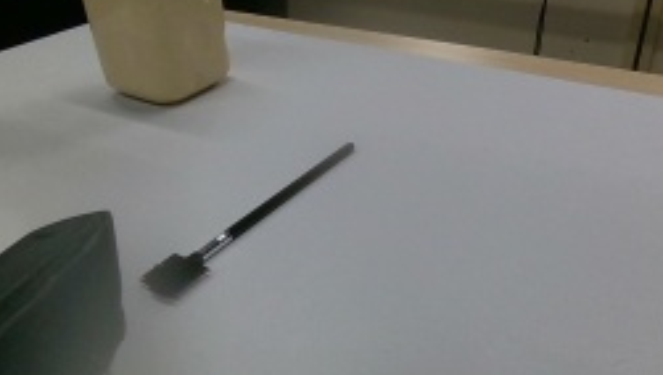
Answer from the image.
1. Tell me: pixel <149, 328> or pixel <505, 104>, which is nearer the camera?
pixel <149, 328>
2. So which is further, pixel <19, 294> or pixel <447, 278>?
pixel <447, 278>
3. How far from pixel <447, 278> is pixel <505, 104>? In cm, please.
19.8
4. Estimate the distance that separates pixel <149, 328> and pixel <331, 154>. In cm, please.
16.0
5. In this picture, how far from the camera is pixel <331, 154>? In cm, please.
36.0
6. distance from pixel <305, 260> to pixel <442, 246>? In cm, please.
6.7
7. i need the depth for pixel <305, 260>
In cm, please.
27.9
